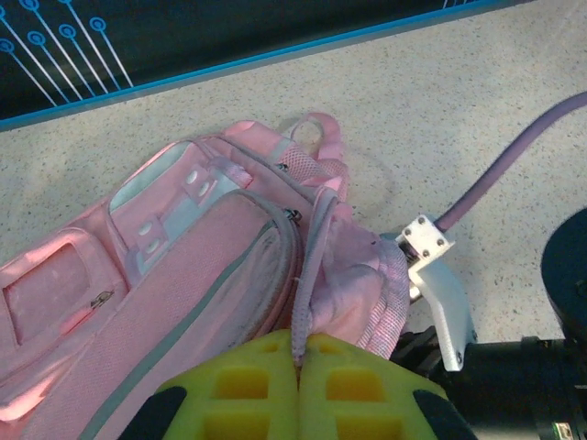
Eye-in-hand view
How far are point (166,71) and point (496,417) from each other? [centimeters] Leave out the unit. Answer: 55.1
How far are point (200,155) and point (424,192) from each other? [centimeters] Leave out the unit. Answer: 25.7
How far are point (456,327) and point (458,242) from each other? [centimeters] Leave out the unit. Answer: 23.3
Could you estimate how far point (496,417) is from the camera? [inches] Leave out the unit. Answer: 6.1
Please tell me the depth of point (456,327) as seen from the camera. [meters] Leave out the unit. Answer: 0.175
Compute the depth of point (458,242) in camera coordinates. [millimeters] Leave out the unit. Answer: 385
